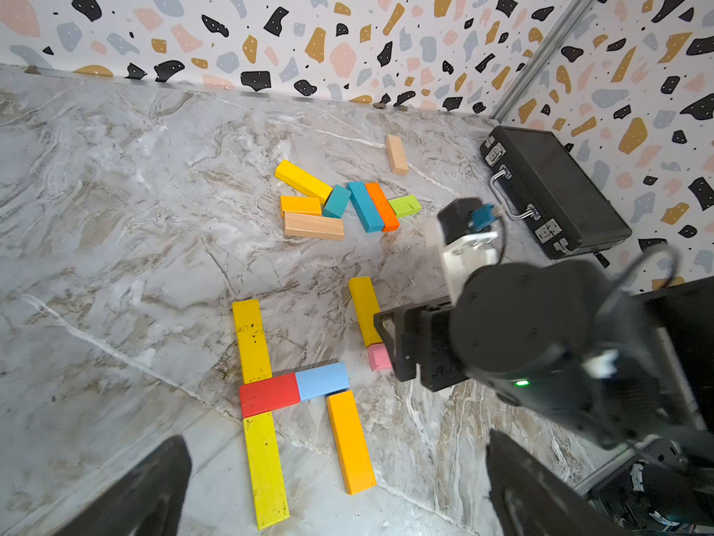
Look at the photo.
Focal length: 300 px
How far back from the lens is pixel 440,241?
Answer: Around 26.9cm.
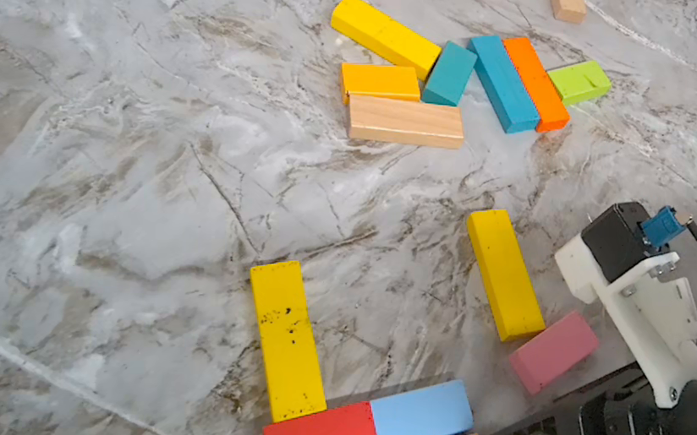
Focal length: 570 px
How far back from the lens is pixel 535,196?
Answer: Around 43.8cm.
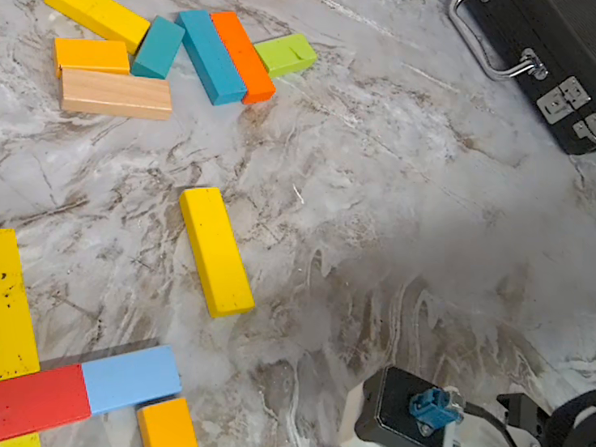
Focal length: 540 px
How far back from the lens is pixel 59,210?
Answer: Around 35.5cm.
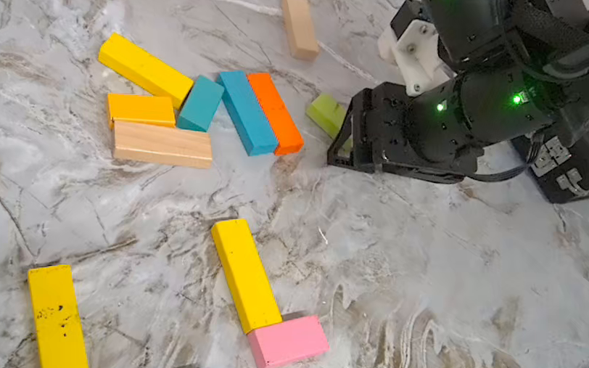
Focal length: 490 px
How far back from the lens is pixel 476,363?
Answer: Around 47.8cm.
